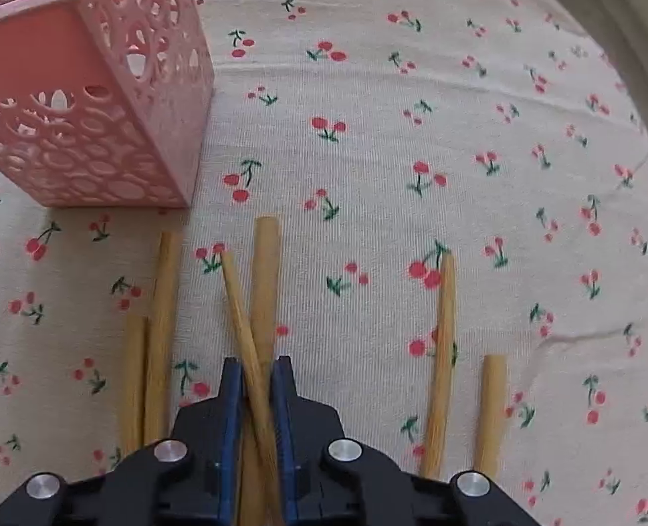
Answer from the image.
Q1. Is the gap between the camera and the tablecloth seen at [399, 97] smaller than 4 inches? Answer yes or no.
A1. No

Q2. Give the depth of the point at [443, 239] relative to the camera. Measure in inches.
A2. Approximately 5.7 inches

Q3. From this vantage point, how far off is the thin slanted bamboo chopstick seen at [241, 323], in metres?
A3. Approximately 0.129 metres

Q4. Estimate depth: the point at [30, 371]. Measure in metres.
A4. Approximately 0.120 metres

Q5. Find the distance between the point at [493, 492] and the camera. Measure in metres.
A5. Approximately 0.068 metres

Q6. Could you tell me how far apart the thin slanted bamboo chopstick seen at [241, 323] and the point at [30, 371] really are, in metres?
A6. Approximately 0.084 metres

